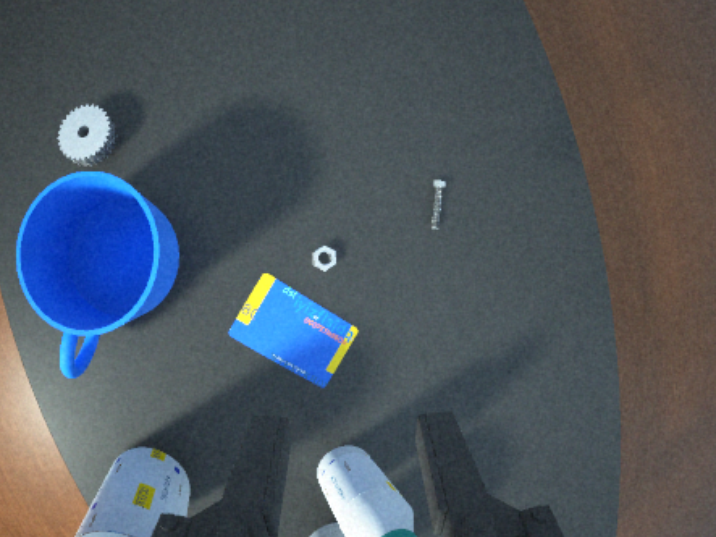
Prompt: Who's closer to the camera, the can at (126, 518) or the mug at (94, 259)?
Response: In this photo, of the can at (126, 518) and the mug at (94, 259), the one closer to the camera is the can.

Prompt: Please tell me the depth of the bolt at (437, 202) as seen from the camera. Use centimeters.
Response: The bolt at (437, 202) has a depth from the camera of 32.9 cm.

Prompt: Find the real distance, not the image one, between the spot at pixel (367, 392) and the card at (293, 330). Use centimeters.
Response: The Euclidean distance from the spot at pixel (367, 392) to the card at (293, 330) measures 8.0 cm.

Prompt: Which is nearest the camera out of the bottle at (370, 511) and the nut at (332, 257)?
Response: Measured from the camera, the closer of the bottle at (370, 511) and the nut at (332, 257) is the bottle.

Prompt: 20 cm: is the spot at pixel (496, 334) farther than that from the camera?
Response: yes

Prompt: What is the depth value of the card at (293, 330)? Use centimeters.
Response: The distance between the lens and the card at (293, 330) is 29.9 cm.

